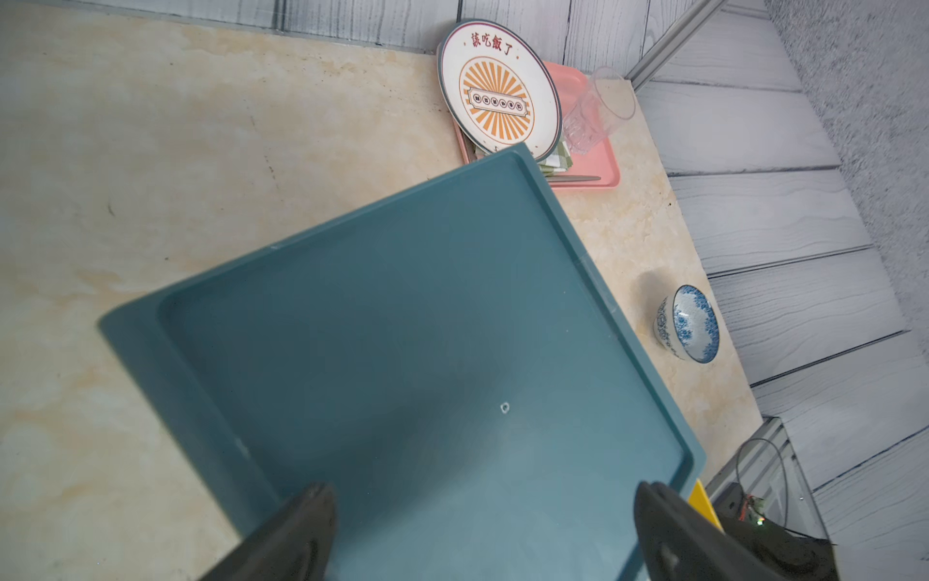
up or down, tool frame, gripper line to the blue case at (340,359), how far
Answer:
0.8 inches up
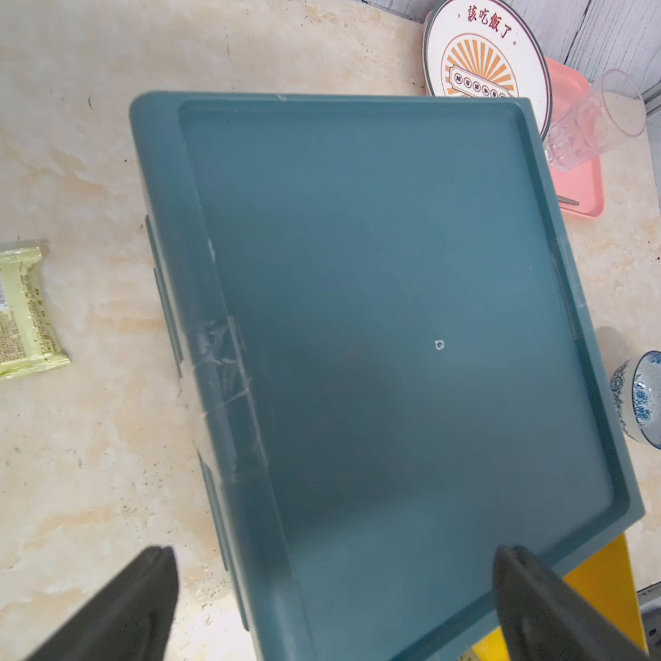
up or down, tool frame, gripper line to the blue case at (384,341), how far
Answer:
0.9 inches up
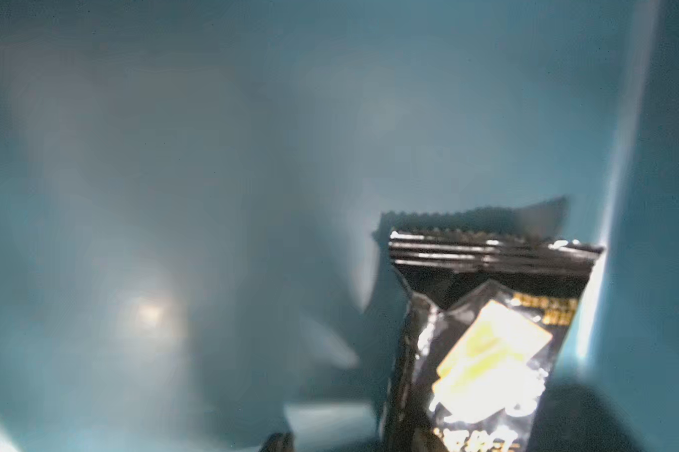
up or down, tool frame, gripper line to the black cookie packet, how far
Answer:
1.6 inches up
